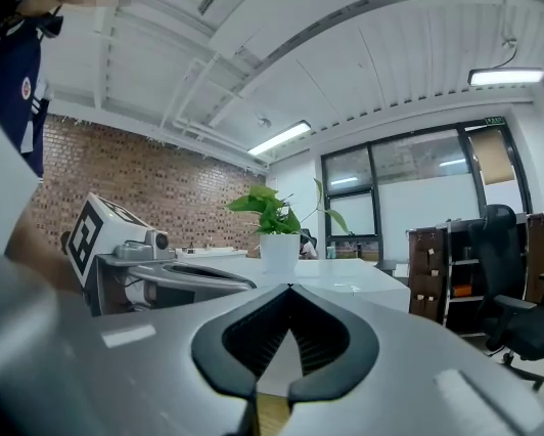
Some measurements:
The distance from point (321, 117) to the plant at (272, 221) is 254.5 cm.
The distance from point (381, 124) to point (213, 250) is 338.9 cm.
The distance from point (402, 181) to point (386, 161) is 44.4 cm.
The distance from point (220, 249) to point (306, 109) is 264.3 cm.
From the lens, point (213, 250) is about 243.8 cm away.
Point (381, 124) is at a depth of 184.7 cm.
